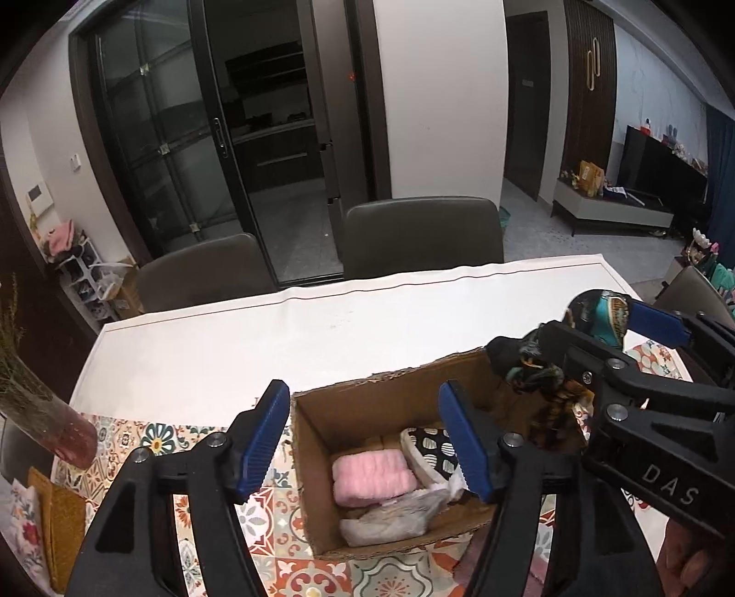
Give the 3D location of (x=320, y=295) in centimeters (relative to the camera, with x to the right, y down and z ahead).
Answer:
(-8.8, -3.5, 56.0)

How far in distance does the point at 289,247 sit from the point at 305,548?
81.86 inches

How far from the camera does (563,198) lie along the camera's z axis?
1893 mm

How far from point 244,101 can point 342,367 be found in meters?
3.626

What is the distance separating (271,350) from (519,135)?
346.2cm

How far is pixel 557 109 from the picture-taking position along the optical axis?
155.8 cm

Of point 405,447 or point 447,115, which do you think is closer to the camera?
point 405,447

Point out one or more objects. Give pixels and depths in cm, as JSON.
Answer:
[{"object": "open cardboard box", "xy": [368, 409], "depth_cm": 27.5}, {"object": "patterned tablecloth", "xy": [271, 510], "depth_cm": 28.5}, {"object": "pink towel", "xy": [372, 478], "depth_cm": 25.4}, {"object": "white cover", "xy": [322, 330], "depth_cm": 49.8}, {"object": "grey cloth", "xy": [395, 519], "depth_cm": 18.8}, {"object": "black-and-white dotted cloth", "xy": [430, 443], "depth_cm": 29.0}]

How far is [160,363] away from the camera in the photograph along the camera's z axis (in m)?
0.473

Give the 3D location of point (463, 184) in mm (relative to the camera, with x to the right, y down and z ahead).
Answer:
(500, -645, 1264)

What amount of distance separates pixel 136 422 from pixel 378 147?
1290 mm

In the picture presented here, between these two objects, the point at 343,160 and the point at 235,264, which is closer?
the point at 235,264

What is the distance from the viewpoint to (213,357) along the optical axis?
473 millimetres

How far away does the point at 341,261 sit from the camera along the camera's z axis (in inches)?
74.17

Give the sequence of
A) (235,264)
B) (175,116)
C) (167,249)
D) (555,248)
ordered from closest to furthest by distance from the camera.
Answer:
1. (235,264)
2. (175,116)
3. (167,249)
4. (555,248)

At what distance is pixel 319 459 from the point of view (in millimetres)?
261

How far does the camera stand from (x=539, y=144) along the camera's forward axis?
2.100m

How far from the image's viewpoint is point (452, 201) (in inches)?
22.86
